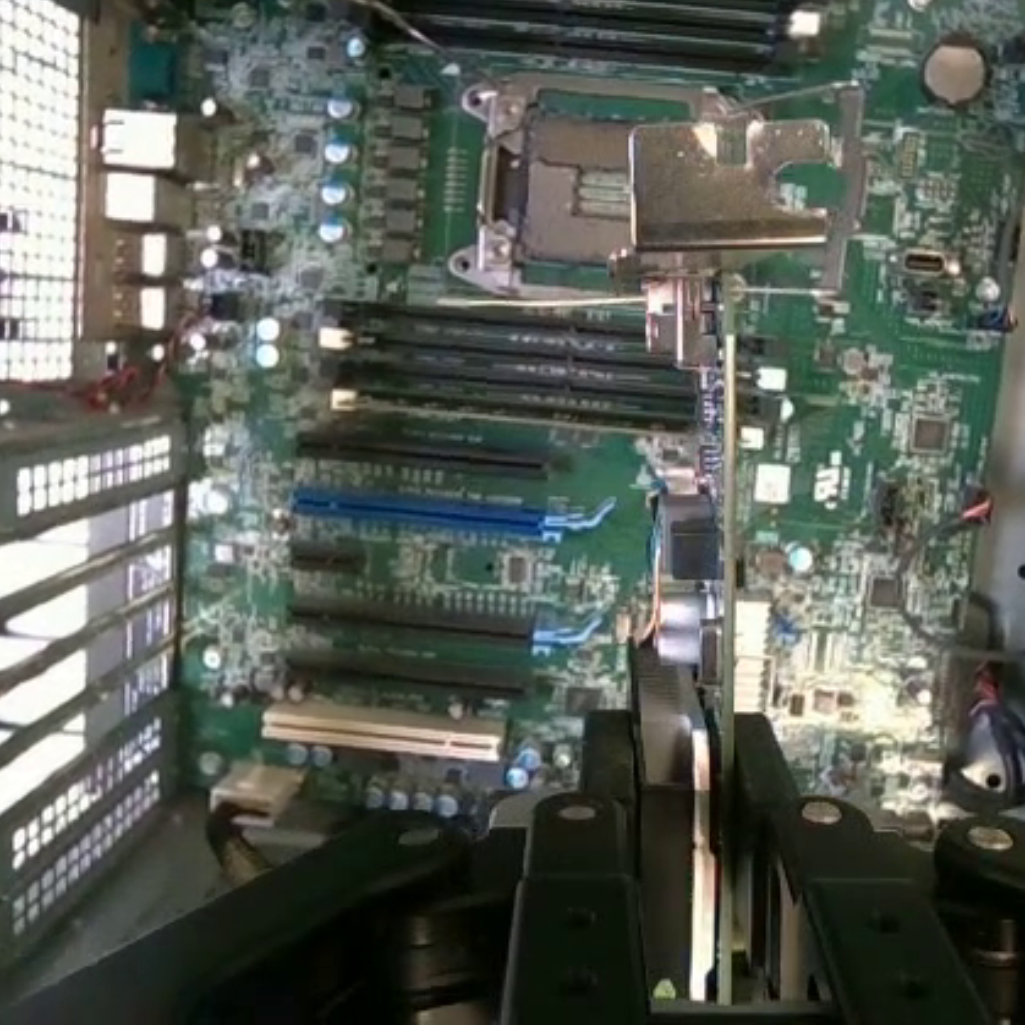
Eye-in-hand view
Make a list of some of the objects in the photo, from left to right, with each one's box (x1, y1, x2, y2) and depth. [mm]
black RAM slot: [284, 648, 531, 700]; 345 mm
black RAM slot: [289, 597, 533, 646]; 342 mm
black RAM slot: [289, 541, 367, 575]; 342 mm
blue PCIe slot: [291, 487, 614, 543]; 338 mm
black RAM slot: [298, 431, 553, 479]; 336 mm
black RAM slot: [406, 12, 775, 71]; 320 mm

